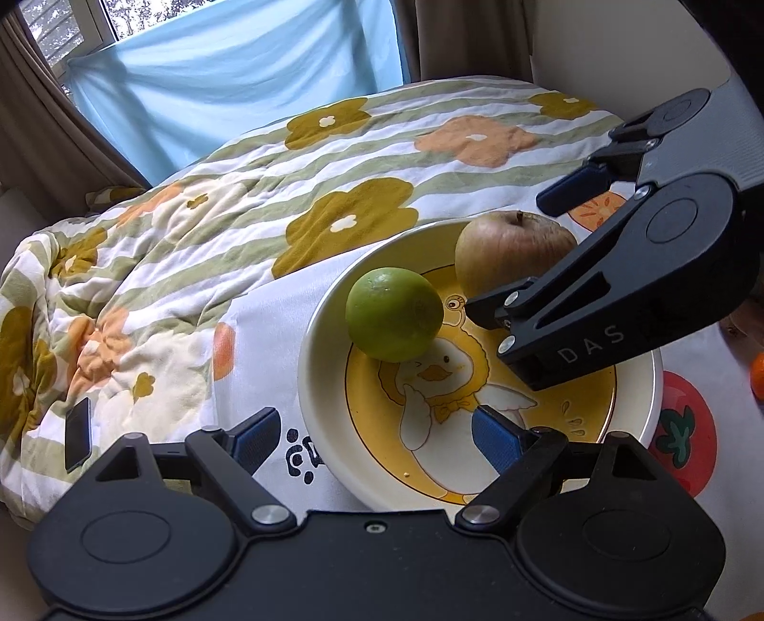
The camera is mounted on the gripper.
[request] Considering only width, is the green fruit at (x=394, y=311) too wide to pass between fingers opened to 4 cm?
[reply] Yes.
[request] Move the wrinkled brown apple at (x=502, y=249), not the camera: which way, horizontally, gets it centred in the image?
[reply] Left.
